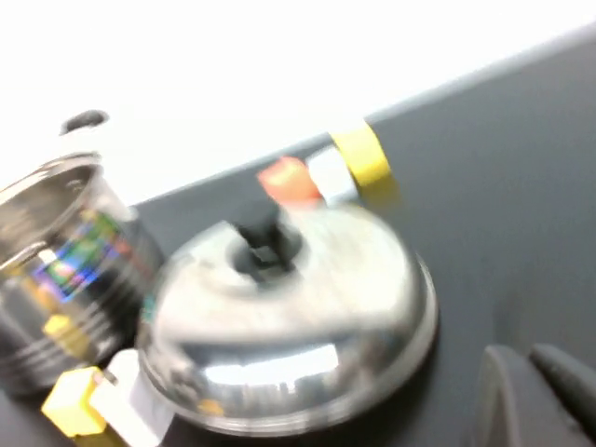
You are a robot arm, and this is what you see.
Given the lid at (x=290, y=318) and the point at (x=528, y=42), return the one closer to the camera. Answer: That would be the lid at (x=290, y=318).
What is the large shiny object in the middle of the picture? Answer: It is a silver metal lid with a black knob on top.
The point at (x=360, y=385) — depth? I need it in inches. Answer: I'd estimate 12.6 inches.
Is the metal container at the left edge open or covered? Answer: Open at the top
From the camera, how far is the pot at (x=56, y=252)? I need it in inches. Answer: 17.5 inches from the camera.
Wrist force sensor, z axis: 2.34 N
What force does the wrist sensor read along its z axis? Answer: 2.34 N
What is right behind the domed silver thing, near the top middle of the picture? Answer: A row of orange, white and yellow blocks
